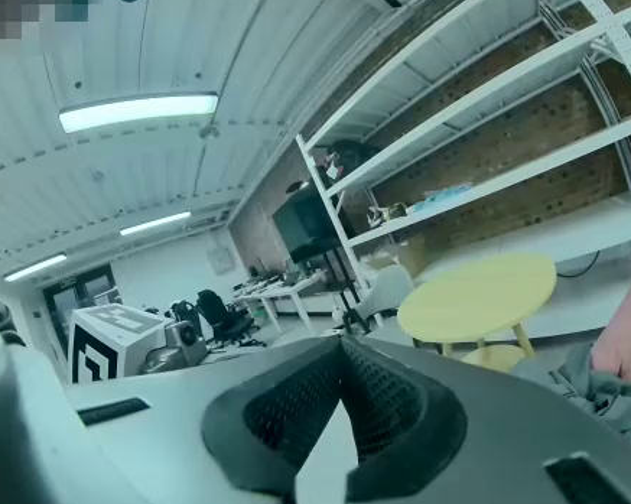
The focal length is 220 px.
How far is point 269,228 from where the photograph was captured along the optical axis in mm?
4020

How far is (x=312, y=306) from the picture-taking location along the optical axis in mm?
3686

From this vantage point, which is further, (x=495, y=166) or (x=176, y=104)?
(x=176, y=104)

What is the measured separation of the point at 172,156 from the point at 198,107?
1370 millimetres

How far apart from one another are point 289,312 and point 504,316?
446.8 centimetres

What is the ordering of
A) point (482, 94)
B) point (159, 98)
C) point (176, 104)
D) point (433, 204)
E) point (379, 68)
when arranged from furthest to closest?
point (379, 68) → point (176, 104) → point (159, 98) → point (433, 204) → point (482, 94)

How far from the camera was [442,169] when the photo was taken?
4.834 feet

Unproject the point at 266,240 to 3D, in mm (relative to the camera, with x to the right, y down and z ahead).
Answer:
(-970, -221, 4286)

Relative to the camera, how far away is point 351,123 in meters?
1.48

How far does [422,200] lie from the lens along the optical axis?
169.7 cm

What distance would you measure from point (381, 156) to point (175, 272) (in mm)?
5471

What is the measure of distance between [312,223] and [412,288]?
4.342ft

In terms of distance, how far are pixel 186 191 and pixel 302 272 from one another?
257.7cm

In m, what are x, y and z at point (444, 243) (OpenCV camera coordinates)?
(1.102, -0.062, 1.677)

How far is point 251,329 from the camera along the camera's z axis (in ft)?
14.75

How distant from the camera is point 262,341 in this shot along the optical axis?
12.192 feet

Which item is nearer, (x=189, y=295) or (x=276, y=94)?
(x=276, y=94)

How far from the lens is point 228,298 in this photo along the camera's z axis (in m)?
5.35

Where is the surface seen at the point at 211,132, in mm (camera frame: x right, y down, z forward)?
(-1008, -1103, 1812)

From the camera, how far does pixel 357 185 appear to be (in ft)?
5.59

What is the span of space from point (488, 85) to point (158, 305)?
249.47 inches

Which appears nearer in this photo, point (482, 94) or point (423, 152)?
point (482, 94)

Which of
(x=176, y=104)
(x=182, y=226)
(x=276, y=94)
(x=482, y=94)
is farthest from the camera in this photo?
(x=182, y=226)
